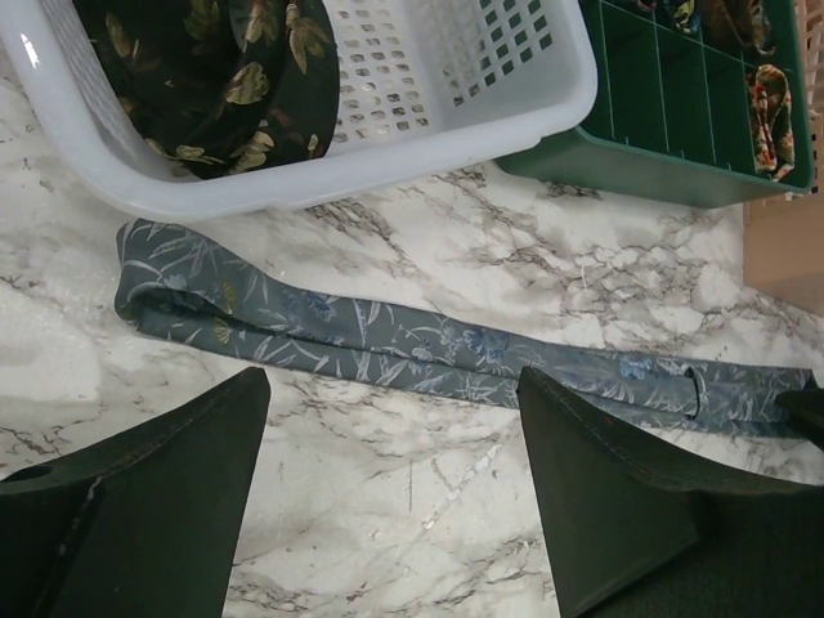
Question: The green plastic compartment tray at (x=662, y=135) stays put; if you carried the white basket at (x=453, y=84) there, would you move it right or left across the image?
Answer: right

Question: From the camera's view, to reach the fabric at (x=227, y=84), which way must the white basket at (x=453, y=84) travel horizontally?
Answer: left

Question: To get to the fabric at (x=227, y=84), which way along the depth axis does the green plastic compartment tray at (x=662, y=135) move, closer to the camera or farther from it?
Answer: closer

Question: To reach the white basket at (x=453, y=84), which is stationary, would the fabric at (x=227, y=84) move closer to the camera or farther from the camera?
Answer: farther

